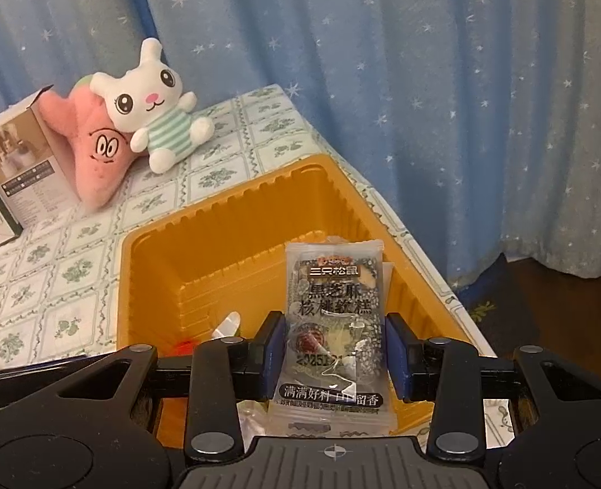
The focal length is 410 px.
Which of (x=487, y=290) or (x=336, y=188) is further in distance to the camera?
(x=487, y=290)

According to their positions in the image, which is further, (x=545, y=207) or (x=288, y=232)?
(x=545, y=207)

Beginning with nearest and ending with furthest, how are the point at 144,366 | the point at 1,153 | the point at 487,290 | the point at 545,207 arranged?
the point at 144,366 < the point at 1,153 < the point at 545,207 < the point at 487,290

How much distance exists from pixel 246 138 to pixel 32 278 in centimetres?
37.7

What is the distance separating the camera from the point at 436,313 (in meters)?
0.231

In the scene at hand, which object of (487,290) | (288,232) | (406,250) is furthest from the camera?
(487,290)

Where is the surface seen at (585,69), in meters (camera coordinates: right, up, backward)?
(0.636, 0.390, -0.723)

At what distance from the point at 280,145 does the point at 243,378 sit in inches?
19.15

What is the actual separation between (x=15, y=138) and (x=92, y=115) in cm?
13.7

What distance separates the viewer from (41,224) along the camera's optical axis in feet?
2.004

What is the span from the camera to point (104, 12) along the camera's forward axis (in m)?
0.617

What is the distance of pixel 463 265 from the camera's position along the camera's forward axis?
1.121m

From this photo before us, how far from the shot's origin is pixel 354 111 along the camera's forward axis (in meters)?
0.860

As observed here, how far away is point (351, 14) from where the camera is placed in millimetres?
717

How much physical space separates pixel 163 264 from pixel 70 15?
65.2cm

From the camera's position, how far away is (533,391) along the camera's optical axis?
6.7 cm

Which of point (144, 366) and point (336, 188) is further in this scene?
point (336, 188)

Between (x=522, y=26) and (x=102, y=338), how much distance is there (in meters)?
0.926

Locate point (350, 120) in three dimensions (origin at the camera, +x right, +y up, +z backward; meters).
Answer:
(0.105, 0.267, -0.872)

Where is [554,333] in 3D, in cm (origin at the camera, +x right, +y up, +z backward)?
(71.3, -26.4, -101.3)

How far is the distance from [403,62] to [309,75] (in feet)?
0.635

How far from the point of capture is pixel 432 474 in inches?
2.01

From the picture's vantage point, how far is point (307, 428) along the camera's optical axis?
0.122m
